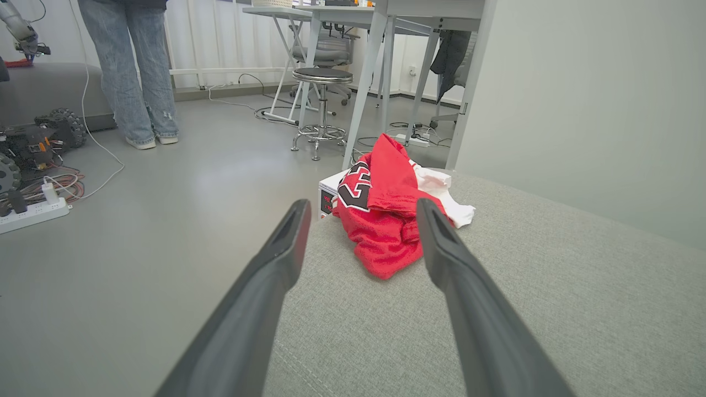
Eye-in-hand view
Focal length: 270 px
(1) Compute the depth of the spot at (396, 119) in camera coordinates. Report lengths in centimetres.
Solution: 240.4 cm
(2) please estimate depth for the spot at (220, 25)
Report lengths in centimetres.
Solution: 244.0 cm
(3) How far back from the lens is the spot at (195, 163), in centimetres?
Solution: 134.4 cm
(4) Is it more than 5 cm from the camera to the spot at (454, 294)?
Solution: Yes
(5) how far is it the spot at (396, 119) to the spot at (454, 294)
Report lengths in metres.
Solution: 2.454 m
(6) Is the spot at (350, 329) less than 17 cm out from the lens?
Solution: No
